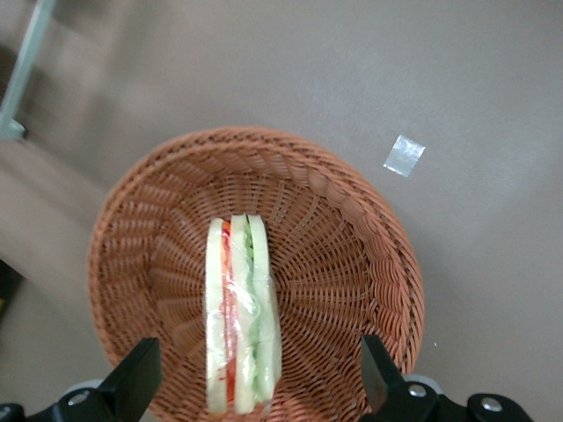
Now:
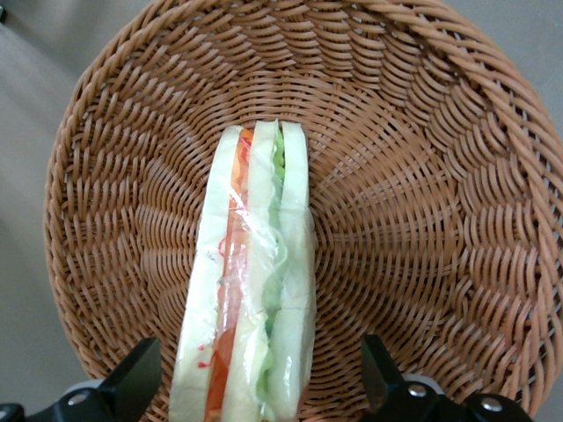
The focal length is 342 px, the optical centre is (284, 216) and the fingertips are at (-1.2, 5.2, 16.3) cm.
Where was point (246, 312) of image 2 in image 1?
[241, 347]
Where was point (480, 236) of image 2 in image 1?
[377, 275]
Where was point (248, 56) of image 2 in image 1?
[221, 169]
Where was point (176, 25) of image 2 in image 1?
[173, 162]
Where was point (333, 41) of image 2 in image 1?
[276, 165]
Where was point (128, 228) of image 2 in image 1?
[145, 286]
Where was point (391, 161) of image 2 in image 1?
[320, 232]
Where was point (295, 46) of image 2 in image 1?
[252, 164]
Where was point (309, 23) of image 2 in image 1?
[259, 156]
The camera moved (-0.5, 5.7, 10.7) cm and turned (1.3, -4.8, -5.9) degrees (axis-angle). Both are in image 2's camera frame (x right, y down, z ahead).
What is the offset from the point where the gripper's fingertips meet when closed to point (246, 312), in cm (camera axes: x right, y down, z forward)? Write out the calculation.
Same point in image 1: (241, 347)
Lens distortion: small
Without the rotation = (241, 347) rotated by (-1.3, 4.8, 5.9) degrees = (256, 351)
Disparity in y = 351 - 312 = 39 px
Pixels from centre = 351 - 216 = 135 px
Depth = (focal length * move down - pixels from centre * move ahead) / disparity = (342 * 5.7 - 135 * 10.7) / 39 = (1949.4 - 1444.5) / 39 = 504.9 / 39 = 12.9 cm
Right of the camera = (x - centre x) * depth / focal length = (246 - 284) * 12.9 / 342 = -1.4 cm
Down from the camera = (y - centre y) * depth / focal length = (312 - 216) * 12.9 / 342 = 3.6 cm
From the fingertips = (right, down, depth) - fingertips = (-1.4, 3.6, 12.9) - (-1.2, 5.2, 16.3) = (-0.2, -1.6, -3.4) cm
Is that point where the fingertips would close? no
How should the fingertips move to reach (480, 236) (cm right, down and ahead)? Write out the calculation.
Same point in image 1: (377, 275)
Lens distortion: small
Without the rotation = (377, 275) rotated by (-1.3, 4.8, 5.9) degrees = (402, 296)
Disparity in x = 402 - 480 = -78 px
Pixels from centre = 402 - 284 = 118 px
Depth = (focal length * move right - pixels from centre * move ahead) / disparity = (342 * (-0.5) - 118 * 10.7) / (-78) = (-171 - 1262.6) / (-78) = -1433.6 / (-78) = 18.4 cm
Right of the camera = (x - centre x) * depth / focal length = (480 - 284) * 18.4 / 342 = 10.5 cm
Down from the camera = (y - centre y) * depth / focal length = (236 - 216) * 18.4 / 342 = 1.1 cm
From the fingertips = (right, down, depth) - fingertips = (10.5, 1.1, 18.4) - (-1.2, 5.2, 16.3) = (11.7, -4.1, 2.1) cm
Is that point where the fingertips would close? no
